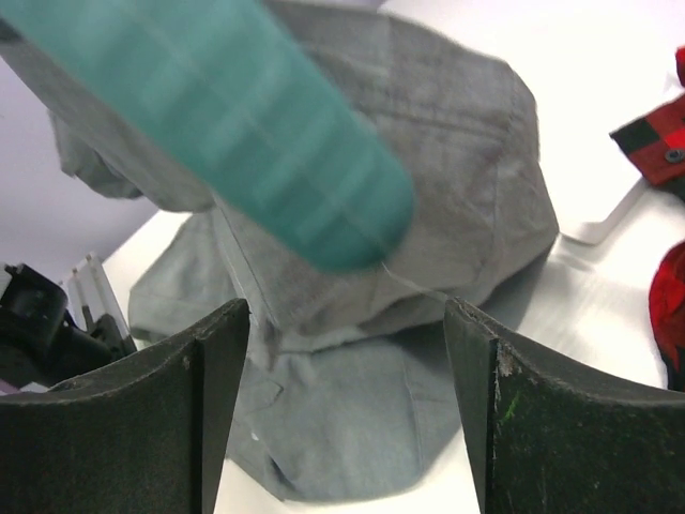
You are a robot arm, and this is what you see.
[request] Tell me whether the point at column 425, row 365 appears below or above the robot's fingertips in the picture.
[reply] below
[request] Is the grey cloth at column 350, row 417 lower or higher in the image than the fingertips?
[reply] lower
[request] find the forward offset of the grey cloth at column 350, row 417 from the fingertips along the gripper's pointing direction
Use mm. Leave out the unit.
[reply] 22
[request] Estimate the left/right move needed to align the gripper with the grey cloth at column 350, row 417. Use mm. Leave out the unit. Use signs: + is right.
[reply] +2
